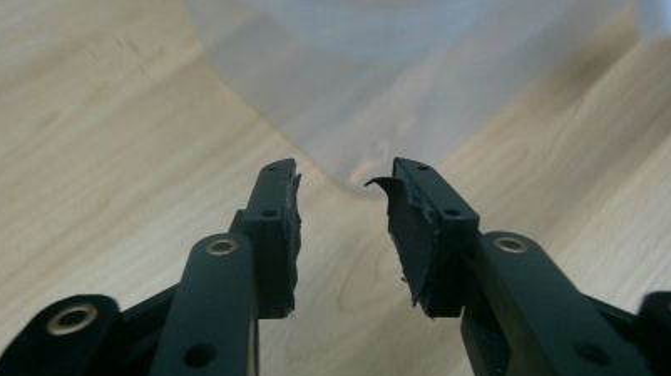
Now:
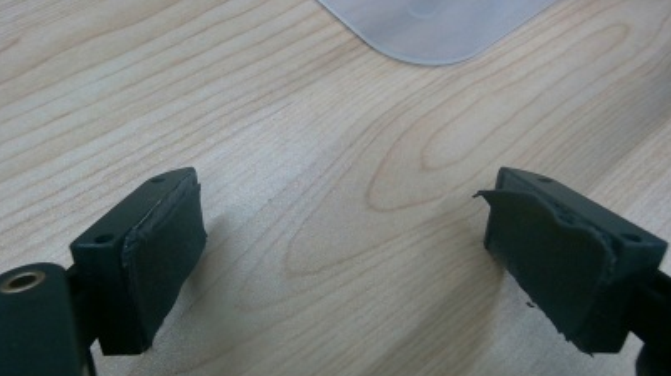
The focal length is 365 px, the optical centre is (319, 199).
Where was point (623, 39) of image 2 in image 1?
[524, 158]
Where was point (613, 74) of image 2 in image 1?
[516, 188]
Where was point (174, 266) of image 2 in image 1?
on the gripper
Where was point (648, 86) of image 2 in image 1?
[541, 196]
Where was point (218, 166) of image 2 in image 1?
hidden
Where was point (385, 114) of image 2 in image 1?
[350, 237]
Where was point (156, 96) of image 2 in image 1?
[197, 237]
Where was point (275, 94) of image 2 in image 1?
hidden
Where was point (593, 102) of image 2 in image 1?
[500, 213]
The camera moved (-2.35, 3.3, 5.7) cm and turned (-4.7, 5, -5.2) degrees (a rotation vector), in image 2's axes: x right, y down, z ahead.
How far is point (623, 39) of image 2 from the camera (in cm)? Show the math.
In image 1: (524, 158)
Lens distortion: small
Corrected for the turn = (524, 158) rotated by (4.7, -5, 5.2) degrees = (490, 147)
Parallax in x = 490 - 623 = -133 px
Pixels from centre = 490 - 319 = 171 px
Depth = (focal length * move right - pixels from centre * move ahead) / parallax = (365 * (-2.35) - 171 * 5.7) / (-133) = (-857.75 - 974.7) / (-133) = -1832.45 / (-133) = 13.8 cm
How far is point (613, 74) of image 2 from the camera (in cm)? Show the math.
In image 1: (516, 188)
Lens distortion: small
Corrected for the turn = (516, 188) rotated by (4.7, -5, 5.2) degrees = (479, 175)
Parallax in x = 479 - 613 = -134 px
Pixels from centre = 479 - 319 = 160 px
Depth = (focal length * move right - pixels from centre * move ahead) / parallax = (365 * (-2.35) - 160 * 5.7) / (-134) = (-857.75 - 912) / (-134) = -1769.75 / (-134) = 13.2 cm
